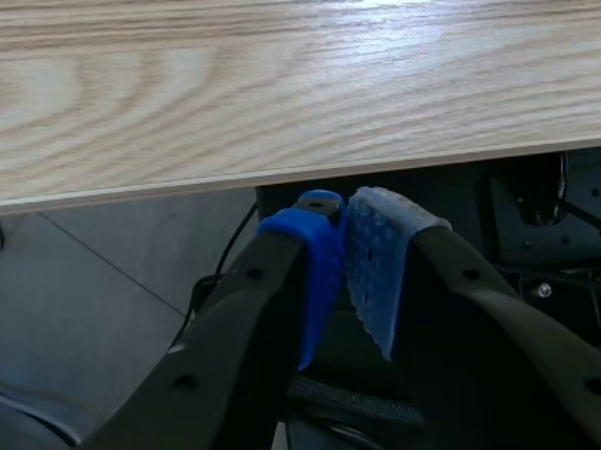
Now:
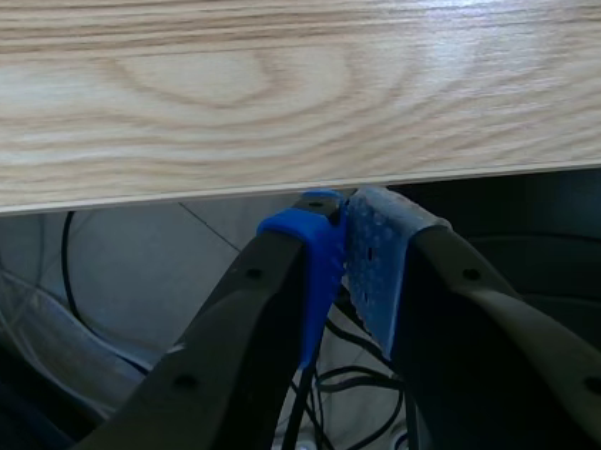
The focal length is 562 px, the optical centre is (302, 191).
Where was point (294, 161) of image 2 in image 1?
[25, 172]
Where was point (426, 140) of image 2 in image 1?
[166, 146]
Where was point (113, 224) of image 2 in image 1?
[12, 270]
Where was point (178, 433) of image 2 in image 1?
on the gripper
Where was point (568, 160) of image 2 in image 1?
[313, 162]
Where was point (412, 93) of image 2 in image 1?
[151, 100]
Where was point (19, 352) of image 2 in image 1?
out of view
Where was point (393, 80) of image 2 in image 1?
[131, 88]
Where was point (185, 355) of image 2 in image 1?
on the gripper
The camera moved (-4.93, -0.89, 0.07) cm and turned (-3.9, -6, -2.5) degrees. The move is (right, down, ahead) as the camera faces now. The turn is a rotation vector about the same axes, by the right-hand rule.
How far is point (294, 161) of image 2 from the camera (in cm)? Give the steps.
Match in image 1: (25, 172)
Lens distortion: small
With the camera's turn undone = (25, 172) rotated by (3.9, 6, 2.5) degrees = (95, 125)
Disparity in x = 95 - 294 = -199 px
Pixels from centre = 95 - 302 = -207 px
Depth = (focal length * move right - pixels from centre * move ahead) / disparity = (562 * (-4.93) - (-207) * 0.07) / (-199) = (-2770.66 - (-14.49)) / (-199) = -2756.17 / (-199) = 13.9 cm
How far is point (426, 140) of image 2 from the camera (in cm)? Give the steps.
Match in image 1: (166, 146)
Lens distortion: small
With the camera's turn undone = (166, 146) rotated by (3.9, 6, 2.5) degrees = (229, 104)
Disparity in x = 229 - 426 = -197 px
Pixels from centre = 229 - 302 = -73 px
Depth = (focal length * move right - pixels from centre * move ahead) / disparity = (562 * (-4.93) - (-73) * 0.07) / (-197) = (-2770.66 - (-5.11)) / (-197) = -2765.55 / (-197) = 14.0 cm
